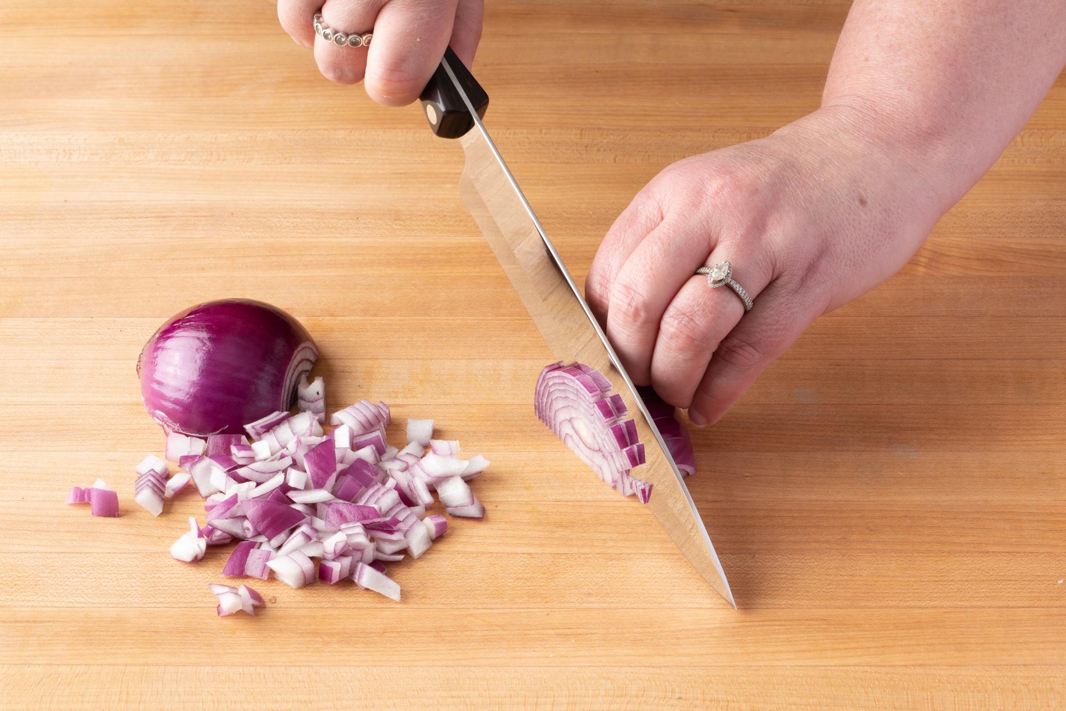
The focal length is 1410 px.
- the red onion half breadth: 7 centimeters
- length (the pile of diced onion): 16 centimeters
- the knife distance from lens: 57 centimeters
